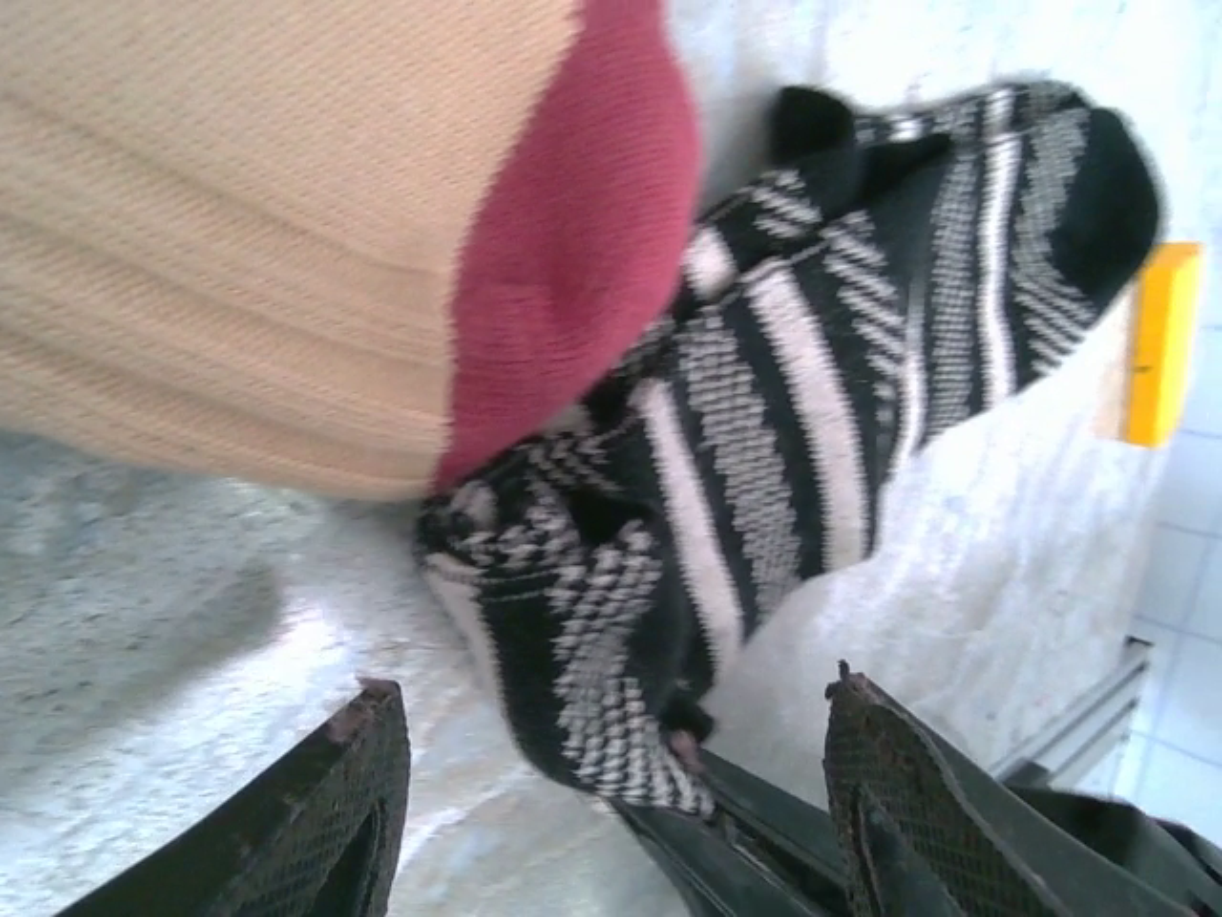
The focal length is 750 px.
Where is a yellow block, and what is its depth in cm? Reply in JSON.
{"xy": [1169, 285], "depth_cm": 32.4}
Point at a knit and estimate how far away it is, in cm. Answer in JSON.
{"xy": [863, 310], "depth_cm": 15.8}
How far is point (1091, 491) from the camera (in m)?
0.354
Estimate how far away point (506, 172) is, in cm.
9.9
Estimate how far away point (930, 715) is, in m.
0.282
